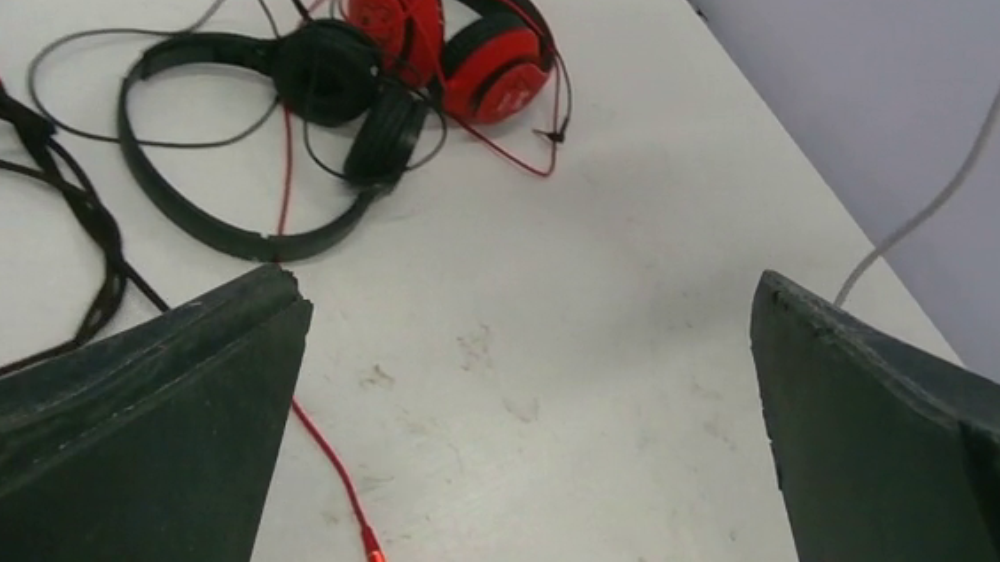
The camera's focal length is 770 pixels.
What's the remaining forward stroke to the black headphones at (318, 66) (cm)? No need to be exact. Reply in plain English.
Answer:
Along where the gripper points, the separation between its tips and the black headphones at (318, 66) is 29 cm.
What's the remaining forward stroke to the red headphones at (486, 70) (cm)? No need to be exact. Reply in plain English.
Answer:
Along where the gripper points, the separation between its tips and the red headphones at (486, 70) is 33 cm.
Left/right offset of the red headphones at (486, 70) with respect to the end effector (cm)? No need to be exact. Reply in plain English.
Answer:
For the fingers to line up with the red headphones at (486, 70), the hand should shift 4 cm left.
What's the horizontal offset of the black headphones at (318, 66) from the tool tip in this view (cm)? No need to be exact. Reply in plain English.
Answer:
The sideways correction needed to align the end effector with the black headphones at (318, 66) is 14 cm left.
